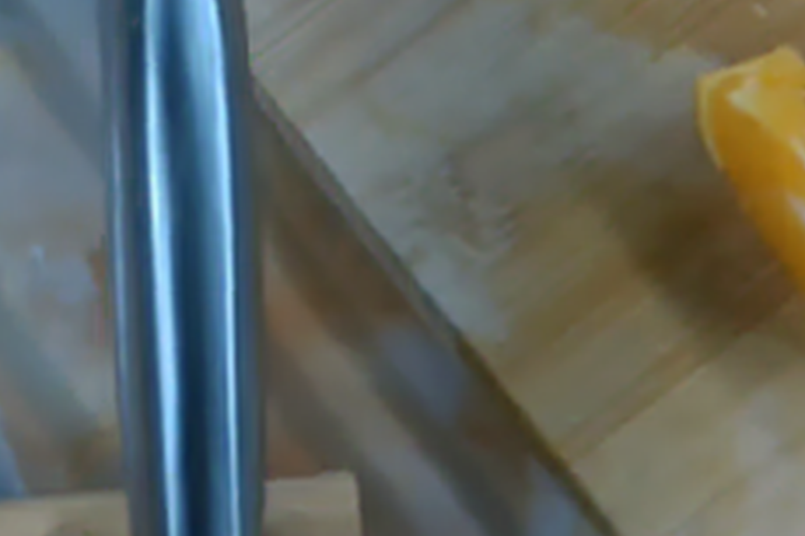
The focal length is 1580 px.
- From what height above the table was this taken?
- The camera is at 0.311 m.
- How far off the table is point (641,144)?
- Its height is 0.015 m.
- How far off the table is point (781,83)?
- It's 0.033 m up.
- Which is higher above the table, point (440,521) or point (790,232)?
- It's point (790,232).
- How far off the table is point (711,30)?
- Its height is 0.015 m.
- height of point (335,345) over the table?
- Its height is 0.000 m.
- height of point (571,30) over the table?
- It's 0.016 m up.
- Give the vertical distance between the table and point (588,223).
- Its height is 0.015 m.
